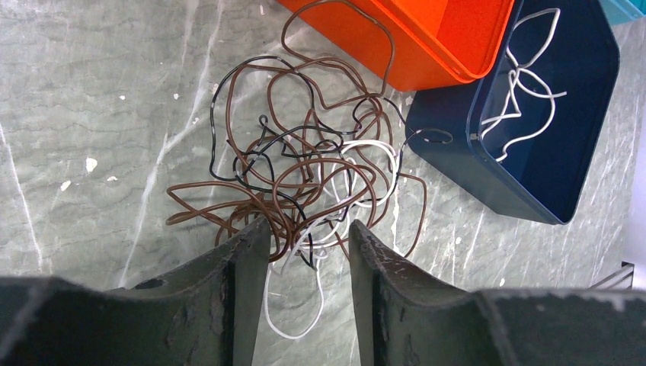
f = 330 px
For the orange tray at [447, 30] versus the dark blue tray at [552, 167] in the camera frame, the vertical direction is up.
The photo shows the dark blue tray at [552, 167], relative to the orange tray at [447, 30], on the right.
